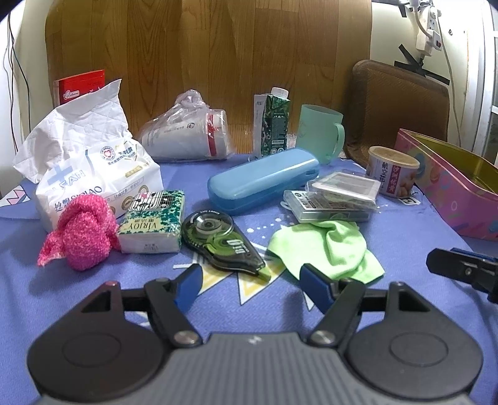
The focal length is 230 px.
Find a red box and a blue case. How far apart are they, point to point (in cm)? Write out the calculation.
Red box: at (79, 86), depth ≈ 25.3 cm
Blue case: at (265, 179), depth ≈ 24.8 cm
Difference across the image ≈ 34.2 cm
Depth difference = 25.3 - 24.8 = 0.5 cm
Total distance = sqrt(difference across the image^2 + depth difference^2) = sqrt(34.2^2 + 0.5^2) = 34.2 cm
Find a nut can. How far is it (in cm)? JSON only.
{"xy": [394, 171], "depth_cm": 28.0}
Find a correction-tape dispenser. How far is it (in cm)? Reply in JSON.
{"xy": [223, 243], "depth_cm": 18.8}
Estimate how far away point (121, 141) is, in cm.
24.1
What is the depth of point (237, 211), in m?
0.238
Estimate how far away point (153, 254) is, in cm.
18.5
